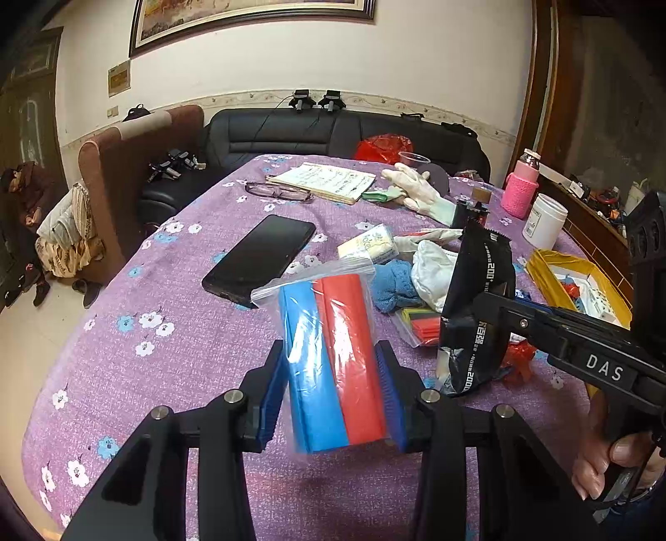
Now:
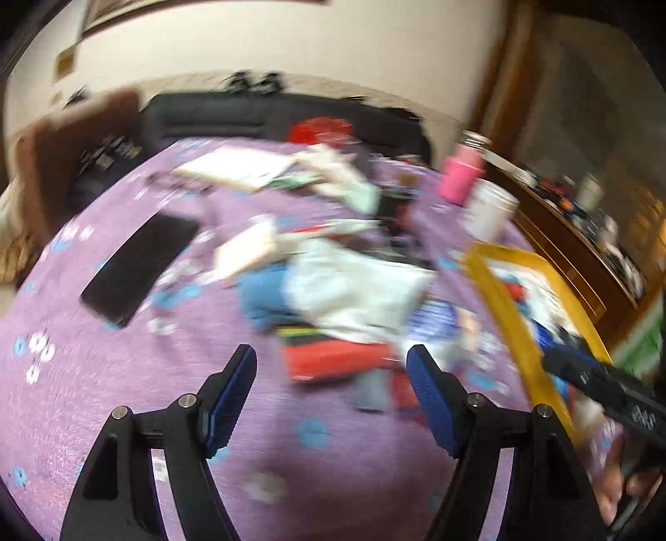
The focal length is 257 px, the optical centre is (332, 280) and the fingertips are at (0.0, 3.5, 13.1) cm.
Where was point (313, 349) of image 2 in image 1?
[433, 322]
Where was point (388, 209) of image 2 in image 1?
[468, 221]
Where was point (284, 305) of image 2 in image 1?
[410, 288]
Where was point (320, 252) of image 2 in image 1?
[433, 251]
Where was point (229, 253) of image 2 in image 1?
[348, 251]
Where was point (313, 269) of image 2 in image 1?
[428, 262]
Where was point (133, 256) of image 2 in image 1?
[259, 248]
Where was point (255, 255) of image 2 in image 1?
[374, 253]
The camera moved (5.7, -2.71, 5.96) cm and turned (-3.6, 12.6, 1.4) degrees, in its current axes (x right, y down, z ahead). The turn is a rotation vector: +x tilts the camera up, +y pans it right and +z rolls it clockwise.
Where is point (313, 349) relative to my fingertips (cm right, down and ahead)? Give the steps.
Match in image 1: (433, 322)
Lens distortion: too large to triangulate
Depth ≈ 17.6 cm
Right of the camera ≈ -1.3 cm
Down from the camera ≈ 4.9 cm
Offset = (right, down, depth) − fingertips = (-1.3, 4.9, 17.6) − (0.0, 3.5, 13.1) = (-1.3, 1.4, 4.5) cm
Would the fingertips close on that exact spot? no
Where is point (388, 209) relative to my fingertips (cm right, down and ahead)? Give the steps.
Match in image 1: (468, 221)
Lens distortion: too large to triangulate
Depth ≈ 34.3 cm
Right of the camera ≈ 7.9 cm
Down from the camera ≈ -9.9 cm
Offset = (right, down, depth) − fingertips = (7.9, -9.9, 34.3) − (0.0, 3.5, 13.1) = (7.9, -13.4, 21.2) cm
Would the fingertips close on that exact spot? no
